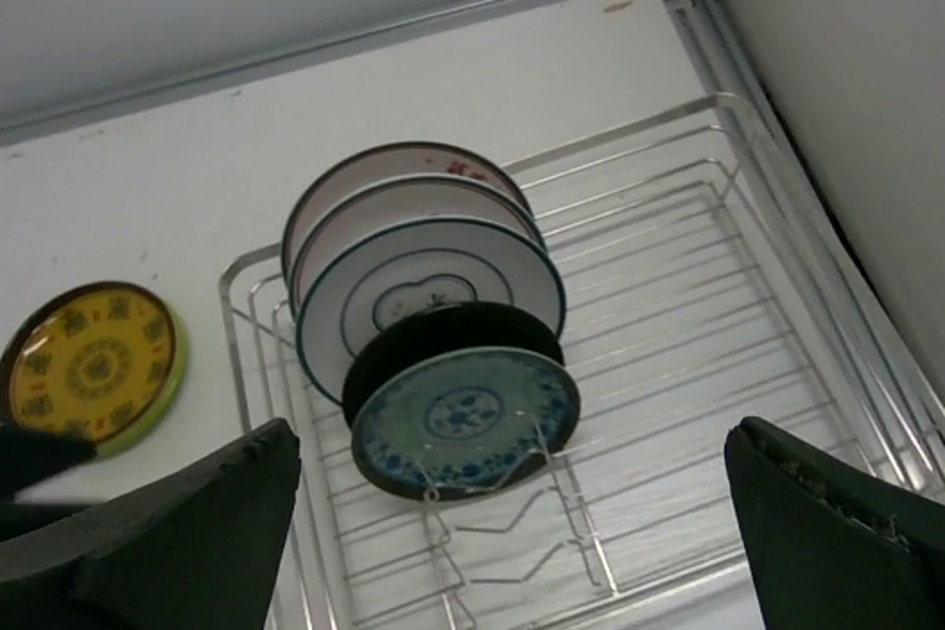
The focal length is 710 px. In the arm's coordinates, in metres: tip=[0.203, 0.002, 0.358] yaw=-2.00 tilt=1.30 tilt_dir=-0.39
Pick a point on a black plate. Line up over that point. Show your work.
Black plate: at (434, 332)
Going straight down, the gripper lands at: (578, 591)
Gap right in the image ≈ -0.074 m
Gap up in the image ≈ 0.135 m
Image right, in the arm's axes = (cos(yaw), sin(yaw)) = (cos(-2.00), sin(-2.00)) = (-0.416, -0.909)
Image up, in the arm's axes = (-sin(yaw), cos(yaw)) = (0.909, -0.416)
Move = gap right · image right + gap up · image up = -0.074 · (-0.416, -0.909) + 0.135 · (0.909, -0.416) = (0.153, 0.011) m
Target = tip + move = (0.203, 0.002) + (0.153, 0.011) = (0.356, 0.013) m
Distance to move = √(0.153² + 0.011²) = 0.153 m
Lined up to begin with (within 0.02 m)? 0.153 ≥ 0.02, so no
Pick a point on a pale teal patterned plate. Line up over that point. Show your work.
Pale teal patterned plate: at (463, 424)
Going straight down, the gripper lands at: (578, 591)
Gap right in the image ≈ -0.066 m
Gap up in the image ≈ 0.095 m
Image right, in the arm's axes = (cos(yaw), sin(yaw)) = (cos(-2.00), sin(-2.00)) = (-0.416, -0.909)
Image up, in the arm's axes = (-sin(yaw), cos(yaw)) = (0.909, -0.416)
Move = gap right · image right + gap up · image up = -0.066 · (-0.416, -0.909) + 0.095 · (0.909, -0.416) = (0.114, 0.020) m
Target = tip + move = (0.203, 0.002) + (0.114, 0.020) = (0.317, 0.022) m
Distance to move = √(0.114² + 0.020²) = 0.116 m
Lined up to begin with (within 0.02 m)? 0.116 ≥ 0.02, so no
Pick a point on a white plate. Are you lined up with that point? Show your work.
White plate: at (411, 266)
Going straight down, the gripper lands at: (578, 591)
Gap right in the image ≈ -0.091 m
Gap up in the image ≈ 0.182 m
Image right, in the arm's axes = (cos(yaw), sin(yaw)) = (cos(-2.00), sin(-2.00)) = (-0.416, -0.909)
Image up, in the arm's axes = (-sin(yaw), cos(yaw)) = (0.909, -0.416)
Move = gap right · image right + gap up · image up = -0.091 · (-0.416, -0.909) + 0.182 · (0.909, -0.416) = (0.203, 0.007) m
Target = tip + move = (0.203, 0.002) + (0.203, 0.007) = (0.406, 0.009) m
Distance to move = √(0.203² + 0.007²) = 0.203 m
Lined up (within 0.02 m)? 0.203 ≥ 0.02, so no
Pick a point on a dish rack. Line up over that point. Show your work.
Dish rack: at (721, 307)
Going straight down, the gripper lands at: (578, 591)
Gap right in the image ≈ 0.123 m
Gap up in the image ≈ 0.207 m
Image right, in the arm's axes = (cos(yaw), sin(yaw)) = (cos(-2.00), sin(-2.00)) = (-0.416, -0.909)
Image up, in the arm's axes = (-sin(yaw), cos(yaw)) = (0.909, -0.416)
Move = gap right · image right + gap up · image up = 0.123 · (-0.416, -0.909) + 0.207 · (0.909, -0.416) = (0.137, -0.198) m
Target = tip + move = (0.203, 0.002) + (0.137, -0.198) = (0.340, -0.196) m
Distance to move = √(0.137² + (-0.198)²) = 0.241 m
Lined up to begin with (within 0.02 m)? 0.241 ≥ 0.02, so no
